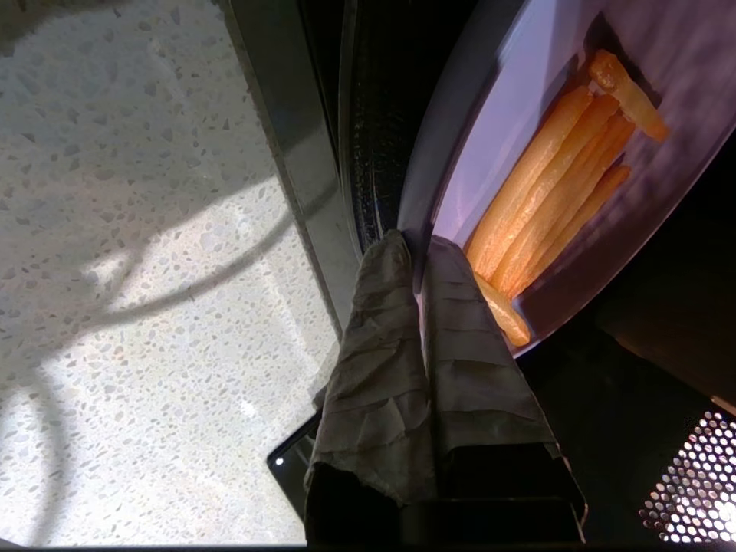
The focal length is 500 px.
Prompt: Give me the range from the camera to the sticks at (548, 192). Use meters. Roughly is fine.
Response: 0.19 meters

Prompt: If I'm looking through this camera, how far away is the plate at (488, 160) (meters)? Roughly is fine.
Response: 0.16 meters

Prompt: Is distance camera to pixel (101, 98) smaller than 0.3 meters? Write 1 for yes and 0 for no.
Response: 1

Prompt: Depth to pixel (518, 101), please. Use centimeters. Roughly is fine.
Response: 16 centimeters

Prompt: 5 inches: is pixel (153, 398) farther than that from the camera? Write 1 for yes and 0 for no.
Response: 1

